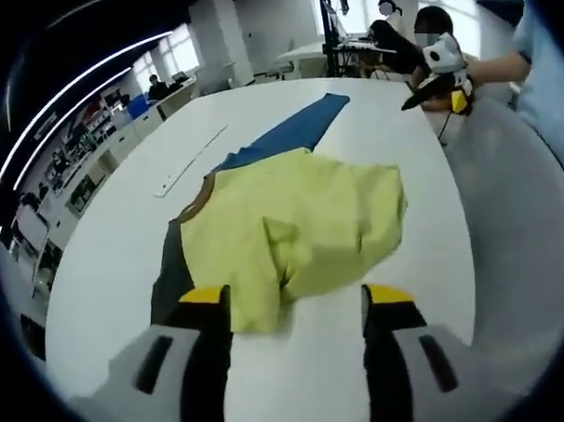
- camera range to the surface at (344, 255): 18 centimetres
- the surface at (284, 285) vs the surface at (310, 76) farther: the surface at (310, 76)
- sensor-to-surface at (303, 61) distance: 181 centimetres
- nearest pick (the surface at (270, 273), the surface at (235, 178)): the surface at (270, 273)
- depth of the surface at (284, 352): 16 centimetres
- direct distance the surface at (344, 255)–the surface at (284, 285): 7 centimetres
